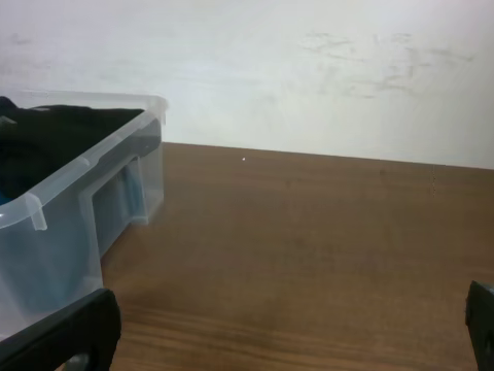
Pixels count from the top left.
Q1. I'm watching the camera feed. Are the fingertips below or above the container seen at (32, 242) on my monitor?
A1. below

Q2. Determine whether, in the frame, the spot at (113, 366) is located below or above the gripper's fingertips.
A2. below

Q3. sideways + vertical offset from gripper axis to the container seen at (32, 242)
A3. 0.174 metres left, 0.063 metres down

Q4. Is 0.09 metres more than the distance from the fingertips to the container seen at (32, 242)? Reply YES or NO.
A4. NO

